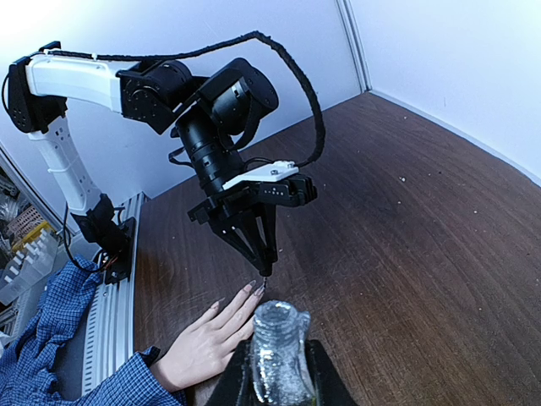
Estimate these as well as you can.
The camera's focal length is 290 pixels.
how much deeper in the frame is the spot at pixel (225, 24) than the spot at pixel (291, 370)
(in centimeters) Round it. Tell me briefly. 53 cm, approximately.
Of the two, the spot at pixel (442, 260) and the spot at pixel (453, 140), which is closest to the camera? Tell me briefly. The spot at pixel (442, 260) is nearer the lens.
What's the distance to the spot at pixel (399, 155) from the camera position, in centimeters? Round it. Tell me briefly. 50 cm.
what is distance of the spot at pixel (412, 393) to the camera
(in centimeters) Round it. Tell me briefly. Estimated at 23 cm.
What depth does the camera see the spot at pixel (233, 176) at, in centimeters? Round it. Tell me briefly. That's 31 cm.
